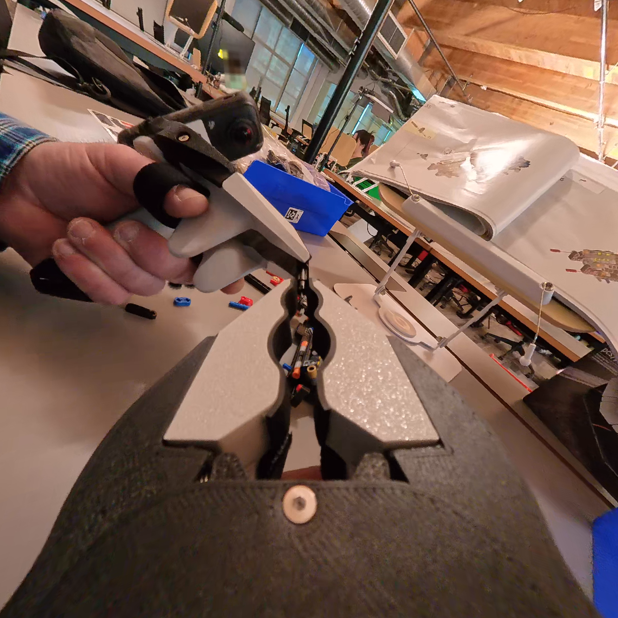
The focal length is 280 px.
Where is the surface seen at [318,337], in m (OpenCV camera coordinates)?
(0.003, 0.011, 0.106)

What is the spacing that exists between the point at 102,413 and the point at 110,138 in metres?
0.53

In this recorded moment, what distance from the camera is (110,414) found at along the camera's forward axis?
165mm

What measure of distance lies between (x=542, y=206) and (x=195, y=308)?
459 millimetres

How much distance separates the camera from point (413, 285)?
222.8 cm

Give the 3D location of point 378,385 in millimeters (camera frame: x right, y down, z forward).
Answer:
(19, 21, 78)

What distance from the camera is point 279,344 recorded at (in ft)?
0.33

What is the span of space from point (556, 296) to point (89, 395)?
458mm

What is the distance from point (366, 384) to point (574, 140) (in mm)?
7269

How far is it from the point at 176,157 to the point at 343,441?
18.0 cm

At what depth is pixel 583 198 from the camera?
1.272 feet

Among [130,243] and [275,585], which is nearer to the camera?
[275,585]

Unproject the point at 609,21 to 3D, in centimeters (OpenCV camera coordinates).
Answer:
(330.6, -316.3, 319.9)

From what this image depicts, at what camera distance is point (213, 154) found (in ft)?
0.52

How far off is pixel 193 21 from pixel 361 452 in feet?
8.42

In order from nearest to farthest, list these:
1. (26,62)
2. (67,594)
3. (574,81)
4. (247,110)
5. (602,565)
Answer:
(67,594) < (247,110) < (602,565) < (26,62) < (574,81)

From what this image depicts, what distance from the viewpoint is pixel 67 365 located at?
0.17 meters

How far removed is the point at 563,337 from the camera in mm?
1563

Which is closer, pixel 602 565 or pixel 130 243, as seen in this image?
pixel 130 243

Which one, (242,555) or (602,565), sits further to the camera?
(602,565)

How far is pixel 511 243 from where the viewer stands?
366mm

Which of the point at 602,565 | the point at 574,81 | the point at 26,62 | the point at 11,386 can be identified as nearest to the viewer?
the point at 11,386

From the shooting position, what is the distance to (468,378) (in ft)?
1.56
